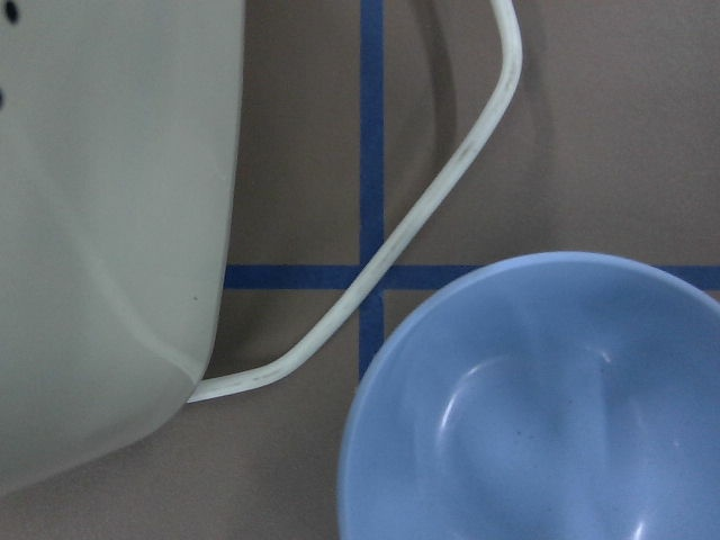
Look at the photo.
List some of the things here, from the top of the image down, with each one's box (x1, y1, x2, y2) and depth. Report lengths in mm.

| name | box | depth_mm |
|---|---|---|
| white cord | [189, 0, 522, 402] | 201 |
| white plastic object | [0, 0, 244, 494] | 109 |
| blue plastic bowl | [339, 253, 720, 540] | 196 |

